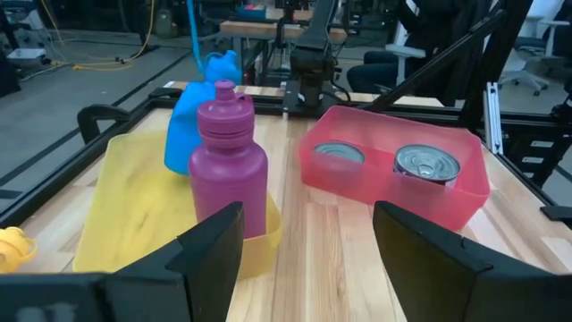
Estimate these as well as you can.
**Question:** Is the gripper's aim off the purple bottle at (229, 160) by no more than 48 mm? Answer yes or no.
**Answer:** No

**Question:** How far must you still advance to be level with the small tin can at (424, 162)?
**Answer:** ~283 mm

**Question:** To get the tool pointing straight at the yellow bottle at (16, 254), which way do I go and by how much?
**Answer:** Left 278 mm and down 125 mm

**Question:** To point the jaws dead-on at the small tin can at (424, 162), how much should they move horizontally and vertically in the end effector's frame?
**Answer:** Right 179 mm and down 80 mm

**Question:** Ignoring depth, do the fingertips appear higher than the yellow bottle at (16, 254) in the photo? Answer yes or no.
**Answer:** Yes

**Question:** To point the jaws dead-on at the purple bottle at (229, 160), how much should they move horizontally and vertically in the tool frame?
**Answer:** Left 60 mm and down 25 mm

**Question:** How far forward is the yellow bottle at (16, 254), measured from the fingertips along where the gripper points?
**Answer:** ~138 mm

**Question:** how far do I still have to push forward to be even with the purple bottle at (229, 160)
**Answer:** ~133 mm

